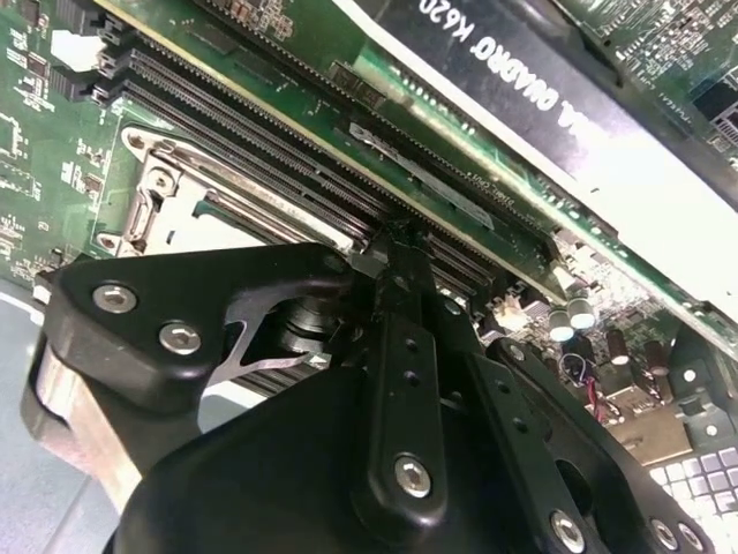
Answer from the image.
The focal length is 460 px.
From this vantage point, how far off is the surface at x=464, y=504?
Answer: 6.8 cm
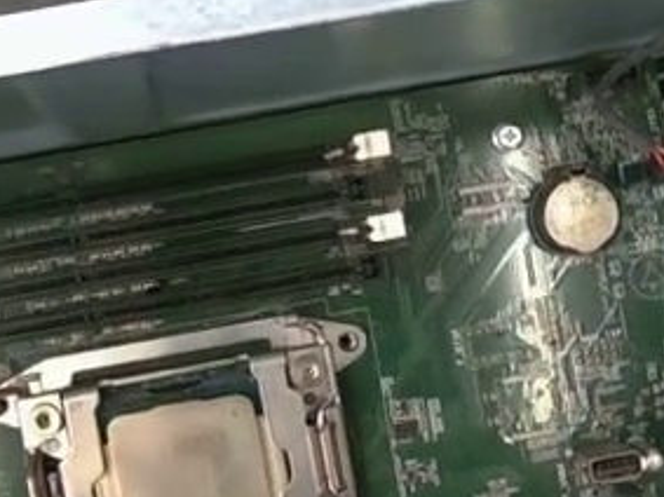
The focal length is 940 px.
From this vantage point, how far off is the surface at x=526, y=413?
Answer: 26.0 cm
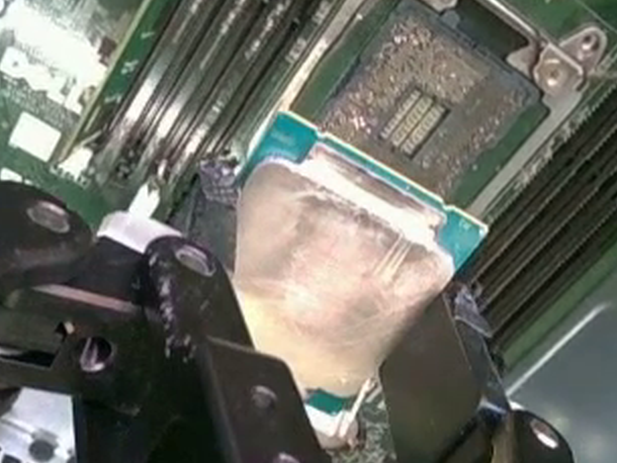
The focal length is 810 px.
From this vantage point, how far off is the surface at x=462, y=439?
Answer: 12.3 cm
